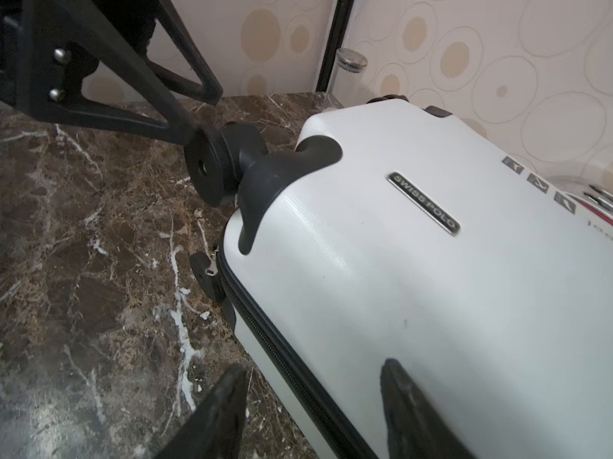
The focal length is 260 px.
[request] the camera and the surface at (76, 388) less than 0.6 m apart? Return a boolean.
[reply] true
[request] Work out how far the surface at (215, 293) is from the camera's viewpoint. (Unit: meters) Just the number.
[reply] 0.310
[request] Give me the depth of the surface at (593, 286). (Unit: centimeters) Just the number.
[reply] 16.3
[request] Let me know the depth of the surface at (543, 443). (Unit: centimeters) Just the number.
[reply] 10.3
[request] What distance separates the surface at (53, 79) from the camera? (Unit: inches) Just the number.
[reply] 5.1
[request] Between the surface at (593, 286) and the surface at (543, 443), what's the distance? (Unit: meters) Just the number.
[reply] 0.119
